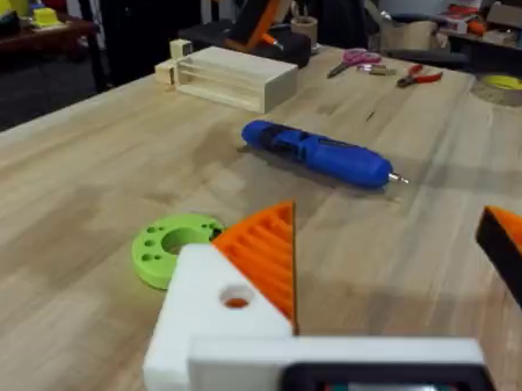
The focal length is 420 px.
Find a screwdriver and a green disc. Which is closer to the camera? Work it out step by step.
Screwdriver: pixel (334, 158), depth ≈ 50.5 cm
Green disc: pixel (178, 230), depth ≈ 40.5 cm
Depths: 40.5 < 50.5
Answer: green disc
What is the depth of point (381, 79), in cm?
84.9
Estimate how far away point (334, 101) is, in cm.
74.0
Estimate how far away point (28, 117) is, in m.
2.57
